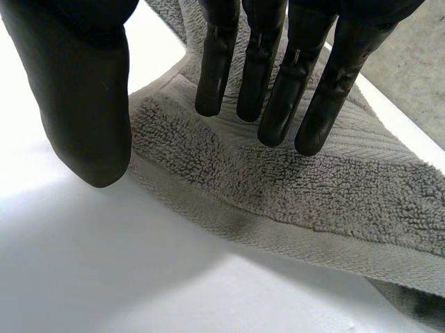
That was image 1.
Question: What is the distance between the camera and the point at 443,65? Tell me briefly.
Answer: 50.3 centimetres, roughly.

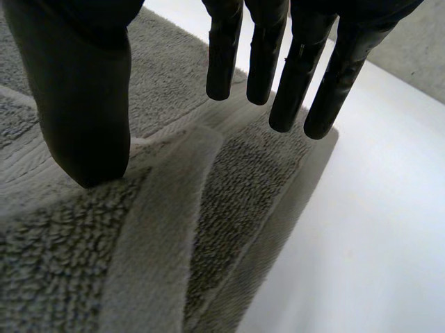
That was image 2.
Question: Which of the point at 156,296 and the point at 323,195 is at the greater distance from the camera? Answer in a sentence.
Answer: It's the point at 323,195.

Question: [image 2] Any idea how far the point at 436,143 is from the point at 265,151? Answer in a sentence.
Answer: I get 26.7 centimetres.

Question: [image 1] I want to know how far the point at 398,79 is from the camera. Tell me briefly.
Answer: Estimated at 55.6 centimetres.

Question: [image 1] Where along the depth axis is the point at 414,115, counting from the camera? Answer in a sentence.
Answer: It's roughly 54.7 centimetres from the lens.

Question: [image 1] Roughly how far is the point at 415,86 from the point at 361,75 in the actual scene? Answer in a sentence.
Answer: It comes to 10.5 centimetres.

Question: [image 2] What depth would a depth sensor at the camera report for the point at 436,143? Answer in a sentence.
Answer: That's 33.3 centimetres.

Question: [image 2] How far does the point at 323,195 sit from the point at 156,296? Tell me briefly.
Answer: Close to 13.1 centimetres.

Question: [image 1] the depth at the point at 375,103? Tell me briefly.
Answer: Roughly 50.8 centimetres.

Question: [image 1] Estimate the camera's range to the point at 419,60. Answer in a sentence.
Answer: It's 52.6 centimetres away.

